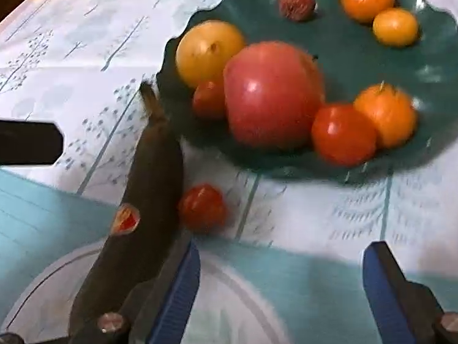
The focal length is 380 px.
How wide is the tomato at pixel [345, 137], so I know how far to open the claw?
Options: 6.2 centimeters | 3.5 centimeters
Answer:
3.5 centimeters
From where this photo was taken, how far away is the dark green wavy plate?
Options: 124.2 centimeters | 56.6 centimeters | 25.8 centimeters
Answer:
25.8 centimeters
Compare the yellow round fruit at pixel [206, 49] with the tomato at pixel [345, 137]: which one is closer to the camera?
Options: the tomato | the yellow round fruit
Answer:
the tomato
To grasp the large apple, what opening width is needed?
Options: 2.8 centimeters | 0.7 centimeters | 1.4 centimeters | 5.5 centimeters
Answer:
5.5 centimeters
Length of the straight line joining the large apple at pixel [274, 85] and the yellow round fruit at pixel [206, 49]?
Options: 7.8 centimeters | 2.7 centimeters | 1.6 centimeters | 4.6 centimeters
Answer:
7.8 centimeters
